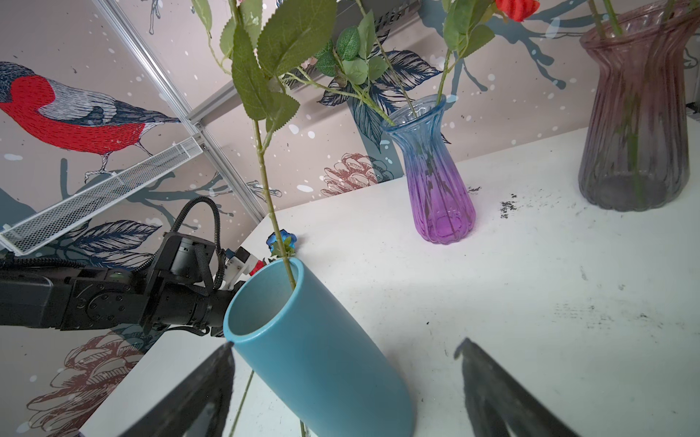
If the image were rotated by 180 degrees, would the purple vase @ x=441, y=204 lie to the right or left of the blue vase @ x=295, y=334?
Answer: left
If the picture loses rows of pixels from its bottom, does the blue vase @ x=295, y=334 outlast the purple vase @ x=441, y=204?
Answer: no
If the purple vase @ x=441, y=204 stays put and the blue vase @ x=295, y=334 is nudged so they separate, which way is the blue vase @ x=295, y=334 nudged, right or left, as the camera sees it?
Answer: left
